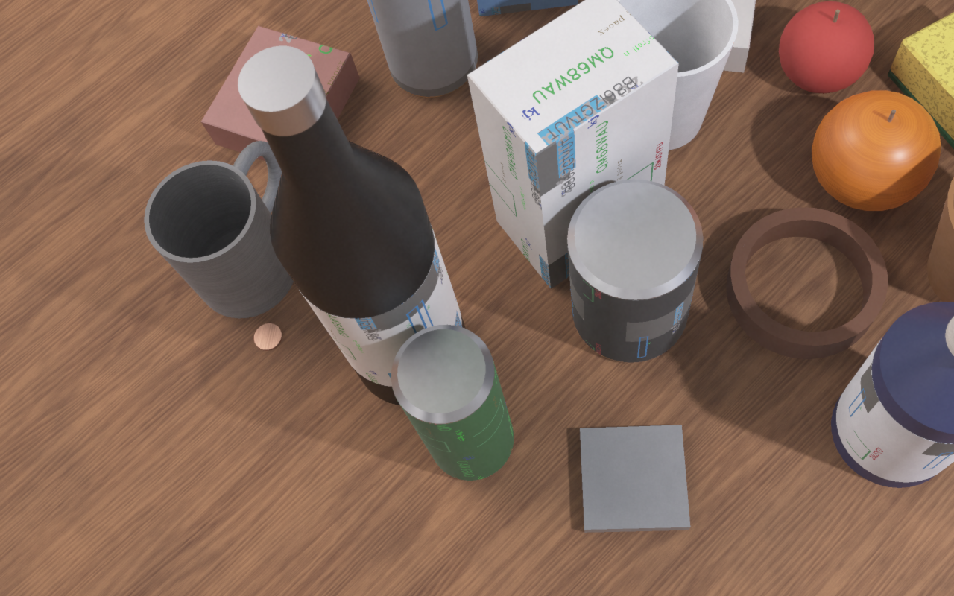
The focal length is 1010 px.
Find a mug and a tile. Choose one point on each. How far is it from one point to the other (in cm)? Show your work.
Mug: pixel (211, 223), depth ≈ 68.4 cm
Tile: pixel (634, 479), depth ≈ 59.9 cm
Gap in the image plane ≈ 31.7 cm
Depth gap = 68.4 - 59.9 = 8.5 cm
Straight-line distance = √(gap in the image plane² + depth gap²) = √(31.7² + 8.5²) = 32.8 cm
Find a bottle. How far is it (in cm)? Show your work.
Location: (346, 222)
Edges: (280, 261), (408, 174)
Apparent span = √((408 - 280)² + (261 - 174)²) = 155 px
Actual span ≈ 7.4 cm
Depth = focal length · actual span / apparent span = 1010 · 7.4 / 155 = 48.2 cm
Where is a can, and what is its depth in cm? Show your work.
Location: (454, 400)
Edges: (414, 428), (497, 377)
Apparent span = √((497 - 414)² + (428 - 377)²) = 97 px
Actual span ≈ 5.1 cm
Depth = focal length · actual span / apparent span = 1010 · 5.1 / 97 = 53.1 cm
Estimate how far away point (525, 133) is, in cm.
51.4
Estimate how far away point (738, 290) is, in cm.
62.3
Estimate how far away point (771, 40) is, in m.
0.720
